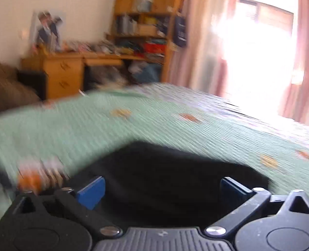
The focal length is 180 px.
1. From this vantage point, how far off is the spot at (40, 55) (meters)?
1.139
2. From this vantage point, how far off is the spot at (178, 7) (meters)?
2.004
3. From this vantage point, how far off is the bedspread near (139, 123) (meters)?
0.630
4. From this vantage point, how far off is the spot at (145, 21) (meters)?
2.211
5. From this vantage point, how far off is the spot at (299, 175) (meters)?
0.420
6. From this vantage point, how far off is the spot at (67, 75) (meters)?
1.398
